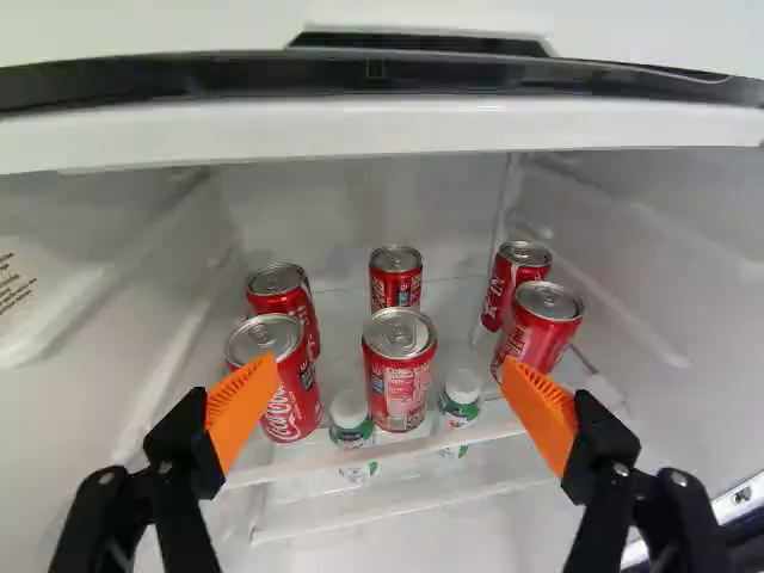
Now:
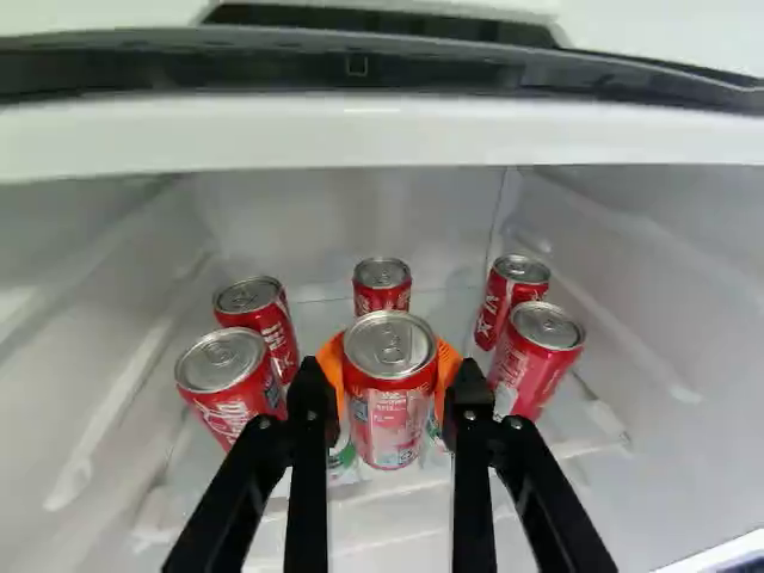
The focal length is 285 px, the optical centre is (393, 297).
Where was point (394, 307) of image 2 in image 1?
[408, 290]
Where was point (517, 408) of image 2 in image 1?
hidden
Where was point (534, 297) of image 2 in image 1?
[536, 278]
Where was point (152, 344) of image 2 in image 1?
[193, 323]
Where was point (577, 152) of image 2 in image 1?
[566, 138]
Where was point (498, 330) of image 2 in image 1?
[503, 310]
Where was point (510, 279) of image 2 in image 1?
[514, 263]
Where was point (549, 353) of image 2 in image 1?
[551, 324]
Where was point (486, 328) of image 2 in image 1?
[492, 310]
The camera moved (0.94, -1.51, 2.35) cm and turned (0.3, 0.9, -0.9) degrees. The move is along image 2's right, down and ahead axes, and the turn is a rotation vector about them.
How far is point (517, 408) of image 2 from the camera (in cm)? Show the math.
Same point in image 1: hidden, so can't triangulate
Estimated depth ~ 24.7 cm
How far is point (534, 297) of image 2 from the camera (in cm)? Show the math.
Same point in image 1: (536, 278)
Lens distortion: small
Without the rotation = (536, 278) rotated by (-0.3, -0.9, 0.9) degrees = (531, 282)
Parallax in y = 282 - 297 = -15 px
Pixels from centre = 282 - 297 = -15 px
Depth = (focal length * move down - pixels from centre * move ahead) / parallax = (285 * (-1.51) - (-15) * 2.35) / (-15) = (-430.35 - (-35.25)) / (-15) = -395.1 / (-15) = 26.3 cm
